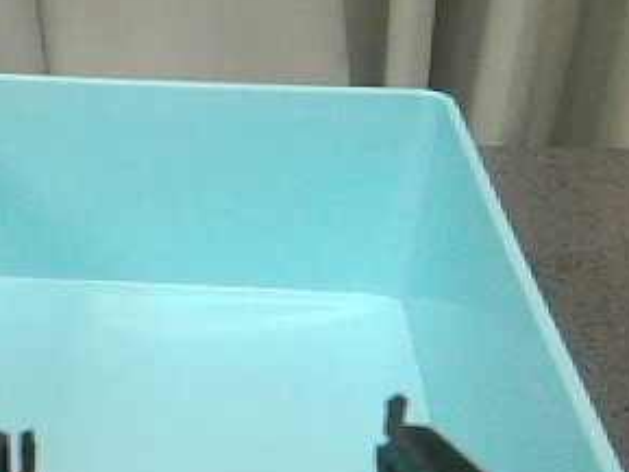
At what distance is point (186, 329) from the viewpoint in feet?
1.538

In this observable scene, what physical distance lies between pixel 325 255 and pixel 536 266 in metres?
0.119

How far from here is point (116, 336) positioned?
461 mm

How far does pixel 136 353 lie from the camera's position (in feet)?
1.478

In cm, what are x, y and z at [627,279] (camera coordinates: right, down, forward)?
(15.2, 2.1, 54.7)

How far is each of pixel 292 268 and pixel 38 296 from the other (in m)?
0.119

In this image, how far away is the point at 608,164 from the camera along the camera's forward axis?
26.42 inches

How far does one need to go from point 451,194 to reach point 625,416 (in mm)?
115

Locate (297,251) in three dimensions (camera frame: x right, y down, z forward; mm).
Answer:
(-8, 7, 493)

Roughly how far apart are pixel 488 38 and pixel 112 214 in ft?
0.986

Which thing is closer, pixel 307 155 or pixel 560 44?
pixel 307 155

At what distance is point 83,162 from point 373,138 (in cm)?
12.8

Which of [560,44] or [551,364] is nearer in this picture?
[551,364]

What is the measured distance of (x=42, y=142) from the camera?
0.463 m

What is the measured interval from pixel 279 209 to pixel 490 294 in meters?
0.151

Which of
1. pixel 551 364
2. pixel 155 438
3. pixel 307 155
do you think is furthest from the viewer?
pixel 307 155

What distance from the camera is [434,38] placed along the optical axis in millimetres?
681

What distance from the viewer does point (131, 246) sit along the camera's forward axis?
489 millimetres

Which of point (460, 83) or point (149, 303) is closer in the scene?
point (149, 303)

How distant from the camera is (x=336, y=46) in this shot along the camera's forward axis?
0.652 m

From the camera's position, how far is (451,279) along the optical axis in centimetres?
41.0

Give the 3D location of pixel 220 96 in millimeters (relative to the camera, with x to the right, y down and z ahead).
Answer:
(-40, -60, 457)

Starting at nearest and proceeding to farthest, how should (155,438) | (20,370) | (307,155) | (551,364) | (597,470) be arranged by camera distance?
(597,470), (551,364), (155,438), (20,370), (307,155)
